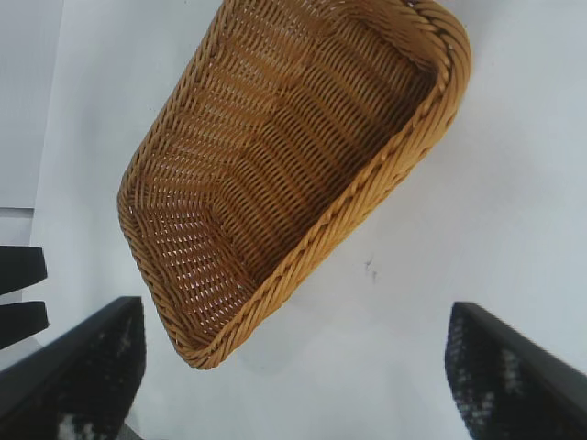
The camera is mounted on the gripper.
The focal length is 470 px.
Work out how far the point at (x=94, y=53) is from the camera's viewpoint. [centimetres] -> Around 59 centimetres.
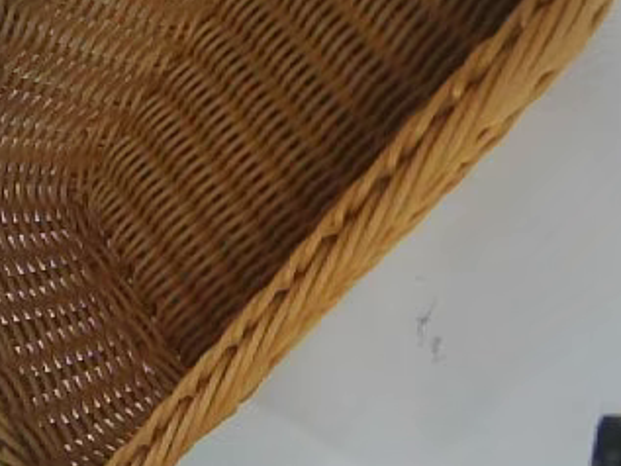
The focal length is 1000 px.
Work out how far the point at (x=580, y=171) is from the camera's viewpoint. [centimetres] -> Around 31 centimetres.
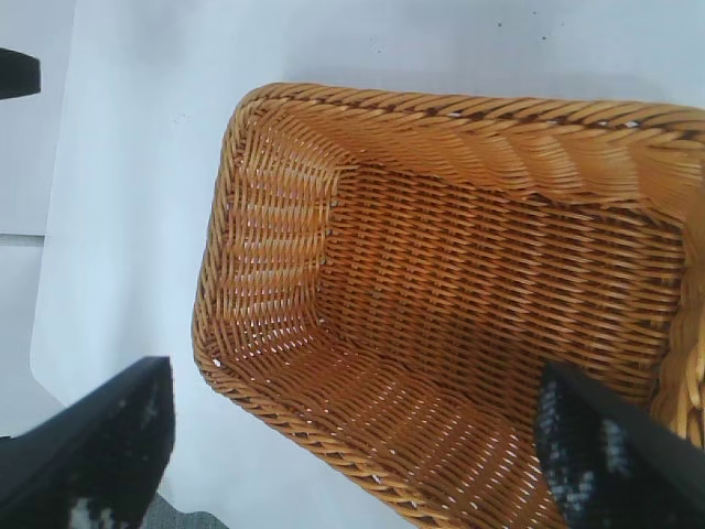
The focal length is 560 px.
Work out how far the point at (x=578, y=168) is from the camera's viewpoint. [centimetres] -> Around 24 centimetres.
